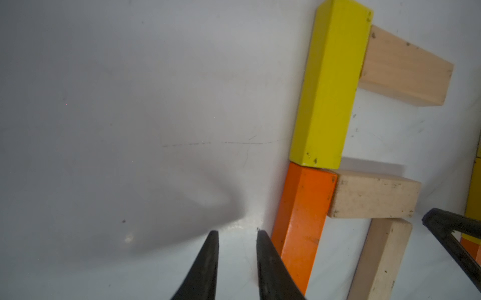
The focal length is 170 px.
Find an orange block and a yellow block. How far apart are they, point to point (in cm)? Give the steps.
Orange block: at (309, 184), depth ≈ 10.2 cm
Yellow block: at (341, 29), depth ≈ 9.0 cm
Offset across the image ≈ 8.1 cm
Depth offset = 10.2 − 9.0 = 1.2 cm
Straight-line distance = √(offset across the image² + depth offset²) = √(8.1² + 1.2²) = 8.2 cm
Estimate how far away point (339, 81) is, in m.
0.095
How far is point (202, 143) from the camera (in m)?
0.093
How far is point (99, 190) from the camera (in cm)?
8.2
